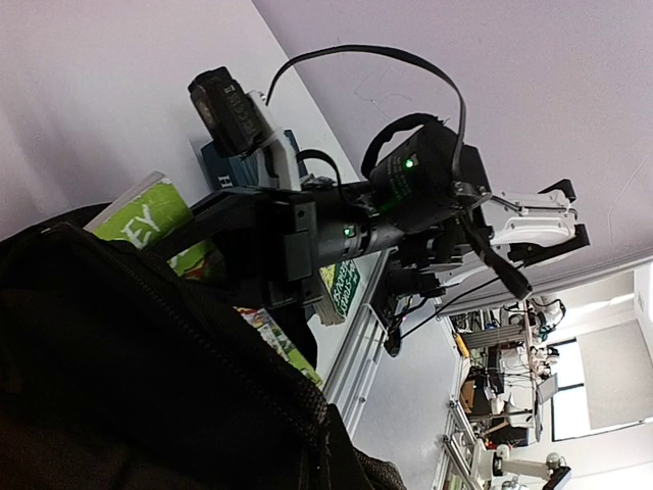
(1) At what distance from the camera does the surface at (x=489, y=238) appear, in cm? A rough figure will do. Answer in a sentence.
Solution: From where the picture was taken, the surface at (x=489, y=238) is about 29cm away.
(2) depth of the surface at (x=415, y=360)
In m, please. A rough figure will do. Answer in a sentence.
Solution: The camera is separated from the surface at (x=415, y=360) by 0.79m.
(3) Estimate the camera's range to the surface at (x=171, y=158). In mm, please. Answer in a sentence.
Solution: Looking through the camera, the surface at (x=171, y=158) is about 400mm away.
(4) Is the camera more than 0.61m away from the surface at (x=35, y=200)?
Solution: No.
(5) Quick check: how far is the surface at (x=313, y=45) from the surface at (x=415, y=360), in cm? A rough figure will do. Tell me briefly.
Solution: Straight-line distance, the surface at (x=313, y=45) to the surface at (x=415, y=360): 78cm.
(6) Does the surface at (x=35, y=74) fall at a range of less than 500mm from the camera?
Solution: Yes.
